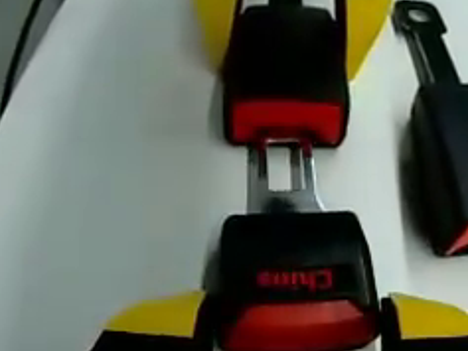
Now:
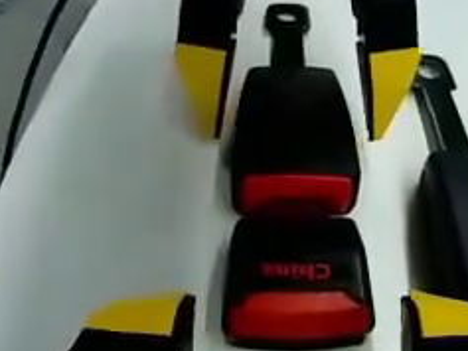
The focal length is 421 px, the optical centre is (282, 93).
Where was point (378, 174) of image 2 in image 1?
[367, 110]
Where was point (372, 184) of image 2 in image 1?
[362, 120]
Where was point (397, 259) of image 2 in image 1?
[390, 188]
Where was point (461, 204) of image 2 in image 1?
[451, 133]
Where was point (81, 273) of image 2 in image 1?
[78, 206]
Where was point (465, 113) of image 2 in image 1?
[453, 54]
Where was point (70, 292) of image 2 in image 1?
[65, 225]
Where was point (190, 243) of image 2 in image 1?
[185, 174]
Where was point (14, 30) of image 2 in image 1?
out of view
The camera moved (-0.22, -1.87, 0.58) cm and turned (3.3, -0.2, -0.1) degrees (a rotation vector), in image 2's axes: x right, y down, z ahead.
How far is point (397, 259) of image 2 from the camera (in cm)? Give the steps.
Match in image 1: (390, 188)
Lens distortion: too large to triangulate
Depth ≈ 16.1 cm
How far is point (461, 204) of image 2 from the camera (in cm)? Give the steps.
Match in image 1: (451, 133)
Lens distortion: too large to triangulate
Depth ≈ 15.0 cm
